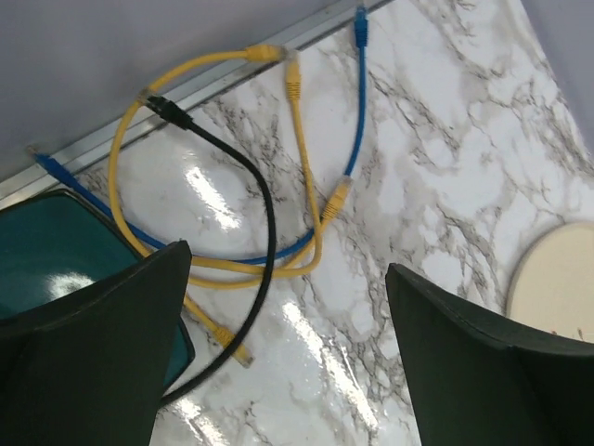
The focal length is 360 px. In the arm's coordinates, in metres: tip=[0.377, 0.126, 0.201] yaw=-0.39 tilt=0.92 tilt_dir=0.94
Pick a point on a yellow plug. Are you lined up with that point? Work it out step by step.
Yellow plug: pixel (258, 53)
Where the gripper would land if lowered straight down: (229, 250)
Gap right in the picture ≈ 0.022 m
Gap up in the picture ≈ 0.170 m
Picture right, in the arm's axes = (cos(yaw), sin(yaw)) = (cos(-0.39), sin(-0.39)) = (0.925, -0.380)
Picture up, in the arm's axes = (-sin(yaw), cos(yaw)) = (0.380, 0.925)
Move = gap right × picture right + gap up × picture up = 0.022 × (0.925, -0.380) + 0.170 × (0.380, 0.925) = (0.085, 0.149) m
Goal = tip + move = (0.377, 0.126) + (0.085, 0.149) = (0.462, 0.275) m
Distance to move = √(0.085² + 0.149²) = 0.172 m
Lined up (within 0.02 m)? 0.172 ≥ 0.02, so no
